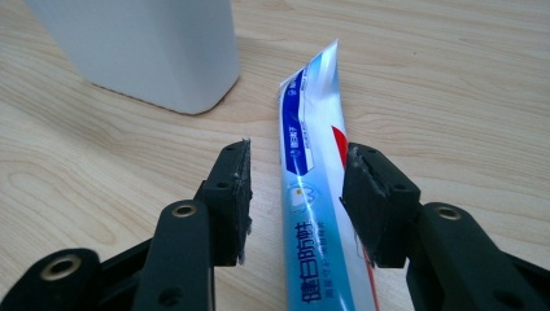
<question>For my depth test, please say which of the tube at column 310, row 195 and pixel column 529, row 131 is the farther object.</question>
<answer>pixel column 529, row 131</answer>
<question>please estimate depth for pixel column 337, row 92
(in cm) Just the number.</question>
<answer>19.6</answer>
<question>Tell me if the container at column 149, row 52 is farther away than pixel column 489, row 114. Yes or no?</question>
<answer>no</answer>
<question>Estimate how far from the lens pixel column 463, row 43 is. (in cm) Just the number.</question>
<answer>26.2</answer>
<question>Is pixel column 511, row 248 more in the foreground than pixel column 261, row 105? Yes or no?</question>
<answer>yes</answer>
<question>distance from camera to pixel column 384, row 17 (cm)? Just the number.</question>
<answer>29.7</answer>
